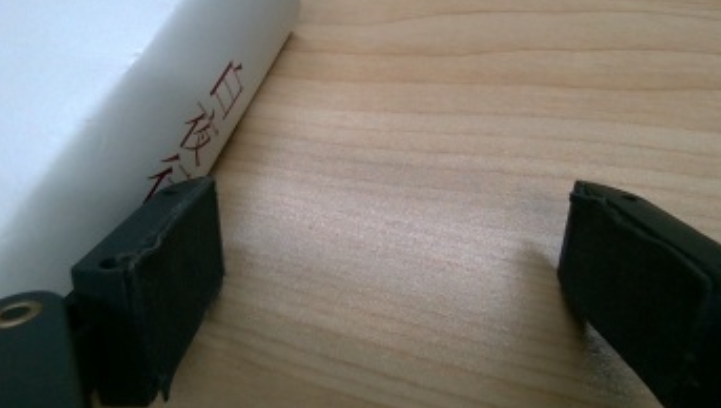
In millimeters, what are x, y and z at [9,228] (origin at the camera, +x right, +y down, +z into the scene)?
(-52, 4, 67)

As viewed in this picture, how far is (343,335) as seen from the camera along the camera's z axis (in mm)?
97

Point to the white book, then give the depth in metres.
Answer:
(43, 97), 0.076 metres

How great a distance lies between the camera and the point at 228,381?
9.3 cm

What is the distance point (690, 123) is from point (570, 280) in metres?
0.066

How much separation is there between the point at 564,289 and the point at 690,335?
0.038 metres

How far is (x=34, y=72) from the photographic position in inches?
3.07

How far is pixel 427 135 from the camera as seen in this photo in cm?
12.0

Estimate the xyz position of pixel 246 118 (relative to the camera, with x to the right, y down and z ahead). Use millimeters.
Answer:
(-30, -23, 121)

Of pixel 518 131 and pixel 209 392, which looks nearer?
pixel 209 392

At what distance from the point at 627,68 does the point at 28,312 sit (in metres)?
0.150

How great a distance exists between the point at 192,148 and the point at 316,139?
3.5cm

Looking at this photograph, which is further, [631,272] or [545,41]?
[545,41]

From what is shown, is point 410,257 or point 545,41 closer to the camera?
point 410,257

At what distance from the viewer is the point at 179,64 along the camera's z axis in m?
0.087

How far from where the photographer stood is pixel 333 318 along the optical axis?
3.90 inches

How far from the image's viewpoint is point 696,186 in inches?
4.52

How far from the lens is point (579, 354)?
0.318 feet
